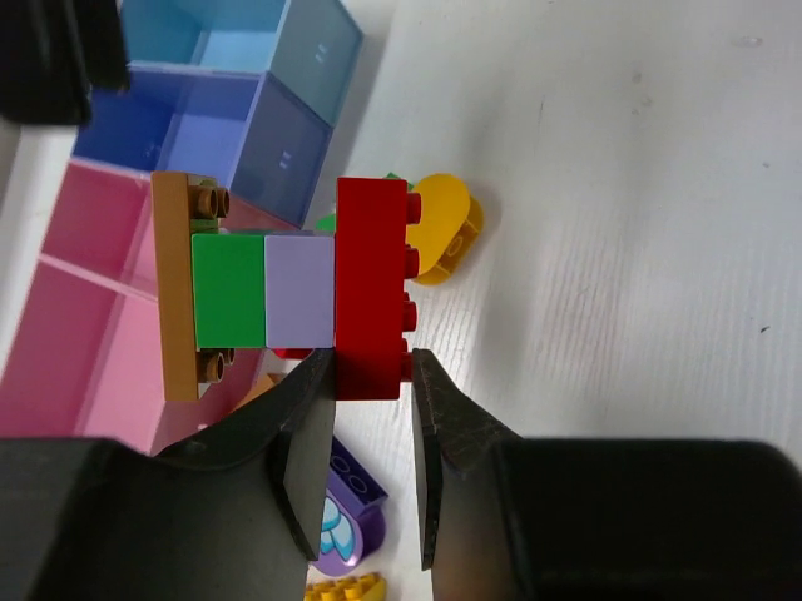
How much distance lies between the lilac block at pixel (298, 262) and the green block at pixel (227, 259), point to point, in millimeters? Close to 19 millimeters.
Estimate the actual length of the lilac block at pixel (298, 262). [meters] It comes to about 0.031 meters.
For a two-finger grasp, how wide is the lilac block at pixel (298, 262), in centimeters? About 1.8 centimeters across.
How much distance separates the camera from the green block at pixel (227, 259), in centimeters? About 13.2 centimeters.
